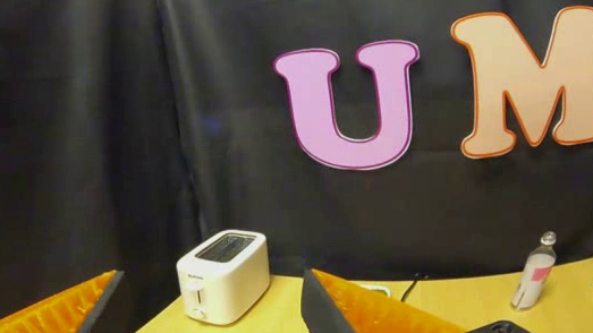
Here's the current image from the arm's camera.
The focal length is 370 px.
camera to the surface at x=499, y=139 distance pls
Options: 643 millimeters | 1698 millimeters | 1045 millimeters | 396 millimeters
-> 643 millimeters
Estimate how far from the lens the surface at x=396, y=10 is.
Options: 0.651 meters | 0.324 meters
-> 0.651 meters
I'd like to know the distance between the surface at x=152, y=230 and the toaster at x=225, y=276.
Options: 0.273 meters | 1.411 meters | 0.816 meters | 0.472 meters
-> 0.273 meters
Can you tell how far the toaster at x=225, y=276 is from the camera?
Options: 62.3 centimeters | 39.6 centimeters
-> 62.3 centimeters
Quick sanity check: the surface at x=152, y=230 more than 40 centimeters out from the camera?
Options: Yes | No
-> Yes
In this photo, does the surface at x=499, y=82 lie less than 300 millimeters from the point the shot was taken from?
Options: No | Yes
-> No
